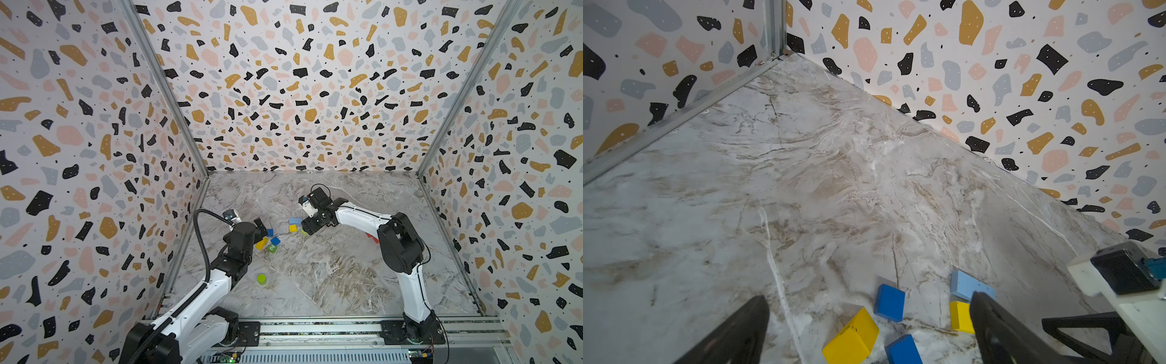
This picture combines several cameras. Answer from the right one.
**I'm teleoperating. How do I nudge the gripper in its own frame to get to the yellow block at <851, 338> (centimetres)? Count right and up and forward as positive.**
-2, -12, 6

